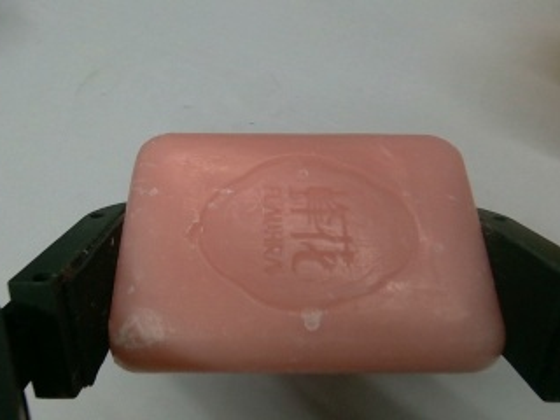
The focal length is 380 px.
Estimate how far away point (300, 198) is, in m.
0.081
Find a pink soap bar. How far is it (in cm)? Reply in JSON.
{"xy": [303, 258], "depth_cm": 7.5}
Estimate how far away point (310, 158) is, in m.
0.086
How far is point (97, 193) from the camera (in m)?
0.177
